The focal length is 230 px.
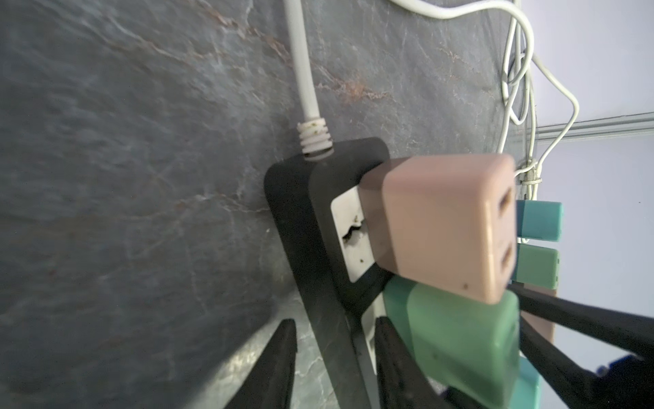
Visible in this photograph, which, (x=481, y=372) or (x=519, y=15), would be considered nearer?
(x=481, y=372)

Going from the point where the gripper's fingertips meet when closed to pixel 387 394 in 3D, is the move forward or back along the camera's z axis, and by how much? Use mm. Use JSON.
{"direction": "back", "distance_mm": 18}

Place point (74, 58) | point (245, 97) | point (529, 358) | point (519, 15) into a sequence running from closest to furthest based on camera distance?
1. point (74, 58)
2. point (245, 97)
3. point (529, 358)
4. point (519, 15)

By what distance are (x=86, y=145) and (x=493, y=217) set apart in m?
0.112

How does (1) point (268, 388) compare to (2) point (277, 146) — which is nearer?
(1) point (268, 388)

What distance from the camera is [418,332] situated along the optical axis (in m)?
0.094

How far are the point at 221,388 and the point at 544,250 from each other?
0.323 m

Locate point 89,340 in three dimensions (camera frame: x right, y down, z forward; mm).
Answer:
(-69, 37, 65)

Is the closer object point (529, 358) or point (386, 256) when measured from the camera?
point (386, 256)

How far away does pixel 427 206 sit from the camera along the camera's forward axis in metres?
0.071

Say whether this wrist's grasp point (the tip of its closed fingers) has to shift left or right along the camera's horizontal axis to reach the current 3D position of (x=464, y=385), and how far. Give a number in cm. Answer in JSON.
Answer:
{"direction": "right", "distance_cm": 5.1}

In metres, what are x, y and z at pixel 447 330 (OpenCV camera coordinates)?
(0.042, 0.044, 0.084)

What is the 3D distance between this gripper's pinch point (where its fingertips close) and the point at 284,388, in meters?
0.025

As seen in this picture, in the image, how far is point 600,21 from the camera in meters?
0.407

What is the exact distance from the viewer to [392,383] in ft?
0.228

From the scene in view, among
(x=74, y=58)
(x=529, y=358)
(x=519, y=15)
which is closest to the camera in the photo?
(x=74, y=58)

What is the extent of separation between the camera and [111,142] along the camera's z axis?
0.066 metres

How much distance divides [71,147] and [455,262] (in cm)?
11.3

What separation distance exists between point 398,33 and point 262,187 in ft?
0.454

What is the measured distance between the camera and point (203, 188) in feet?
0.270

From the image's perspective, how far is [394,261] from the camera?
9.1cm

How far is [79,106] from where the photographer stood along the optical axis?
6.1 cm

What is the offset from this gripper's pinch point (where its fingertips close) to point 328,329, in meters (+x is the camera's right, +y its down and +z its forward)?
(0.000, 0.004, 0.012)

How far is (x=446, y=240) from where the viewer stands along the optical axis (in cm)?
7.1

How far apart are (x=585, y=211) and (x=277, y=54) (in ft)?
2.763

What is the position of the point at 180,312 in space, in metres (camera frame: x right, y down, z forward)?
(-0.052, 0.036, 0.080)

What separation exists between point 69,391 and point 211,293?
39mm
